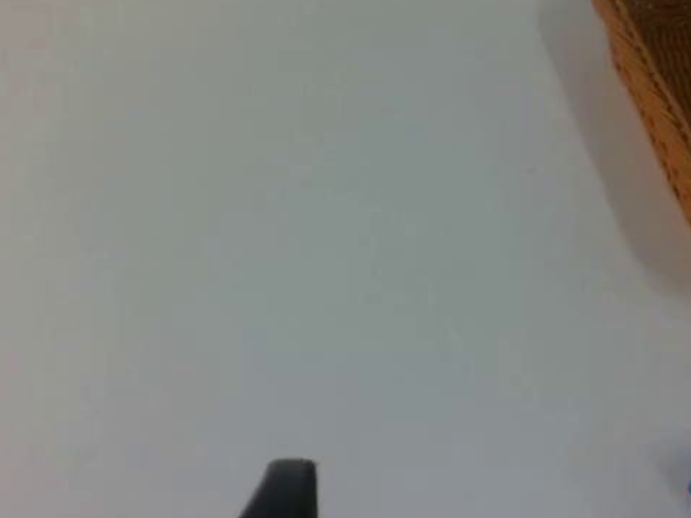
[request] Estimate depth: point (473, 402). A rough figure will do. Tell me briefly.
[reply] Measured from the camera, point (473, 402) is 45 centimeters away.
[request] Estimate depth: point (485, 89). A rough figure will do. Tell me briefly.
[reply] Measured from the camera, point (485, 89) is 62 centimeters away.
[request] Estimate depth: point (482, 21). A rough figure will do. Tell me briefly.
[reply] Measured from the camera, point (482, 21) is 67 centimeters away.
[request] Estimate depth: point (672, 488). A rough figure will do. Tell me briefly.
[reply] Measured from the camera, point (672, 488) is 42 centimeters away.
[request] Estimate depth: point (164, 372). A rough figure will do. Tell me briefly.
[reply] Measured from the camera, point (164, 372) is 47 centimeters away.
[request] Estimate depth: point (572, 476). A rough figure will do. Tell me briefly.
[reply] Measured from the camera, point (572, 476) is 43 centimeters away.
